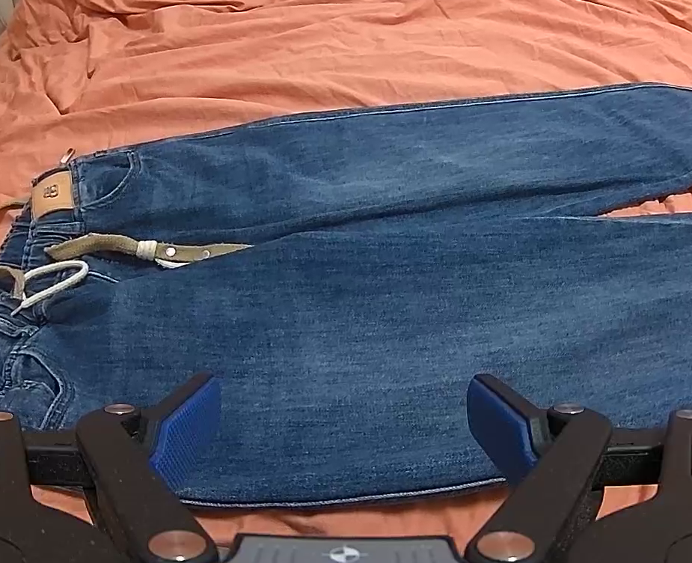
depth reading for point <285, 436>:
33.9 centimetres.
range point <429, 31> to point <285, 436>:
64.1 centimetres.
point <306, 70> vs point <85, 56> closest:
Point <306, 70>.
point <189, 492> vs point <542, 492> farther:
Point <189, 492>.
